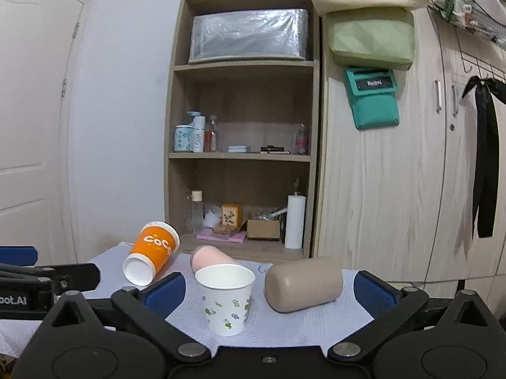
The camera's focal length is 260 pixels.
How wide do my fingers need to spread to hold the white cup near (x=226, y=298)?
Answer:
I'd estimate 5.8 centimeters.
